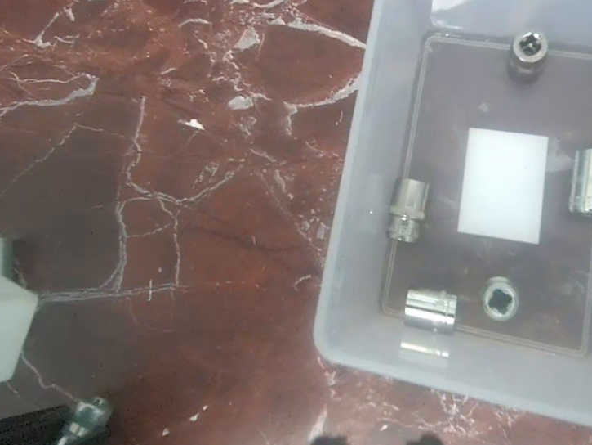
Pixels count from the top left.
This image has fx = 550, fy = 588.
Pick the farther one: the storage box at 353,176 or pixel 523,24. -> Pixel 523,24
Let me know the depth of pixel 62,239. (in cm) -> 31 centimetres
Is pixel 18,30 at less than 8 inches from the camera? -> No
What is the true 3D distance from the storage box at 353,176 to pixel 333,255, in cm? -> 3 centimetres
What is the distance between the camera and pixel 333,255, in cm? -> 19 centimetres
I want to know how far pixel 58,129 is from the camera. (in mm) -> 316 millimetres
